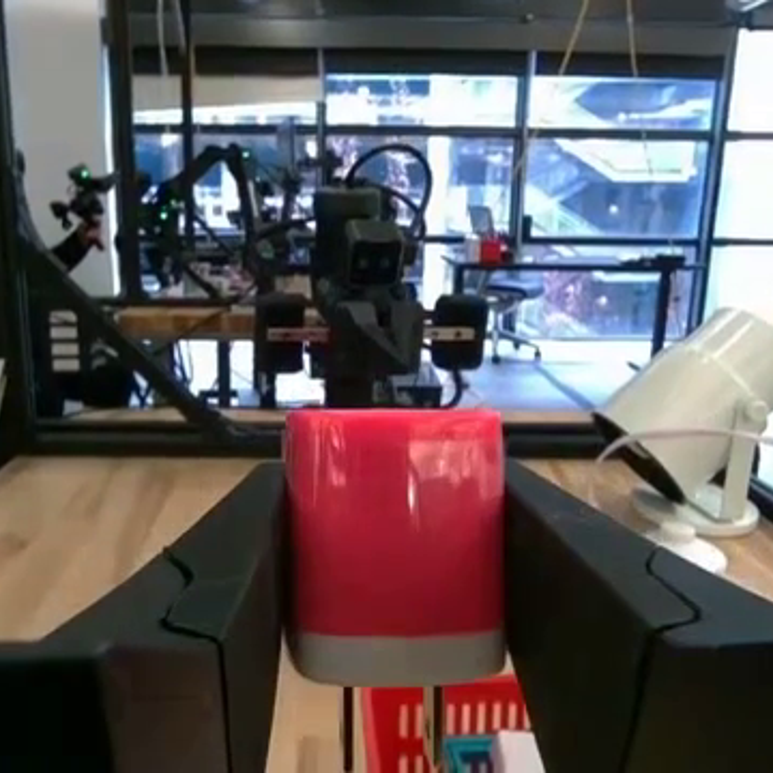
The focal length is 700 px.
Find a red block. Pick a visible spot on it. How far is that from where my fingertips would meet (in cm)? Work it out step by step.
Where the fingertips would meet: at (401, 499), depth ≈ 10.9 cm
Red block: at (391, 471), depth ≈ 9.1 cm
Forward = object depth - fingertip depth = 9.1 - 10.9 = -1.8 cm
Right of the fingertips ≈ -0.3 cm
Down from the fingertips ≈ -0.7 cm
Straight-line distance = sqrt(forward^2 + right^2 + down^2) = sqrt((-1.8)^2 + (-0.3)^2 + (-0.7)^2) = 2.0 cm
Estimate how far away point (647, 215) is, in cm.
418.7
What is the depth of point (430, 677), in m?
0.09
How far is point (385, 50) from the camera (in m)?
4.05
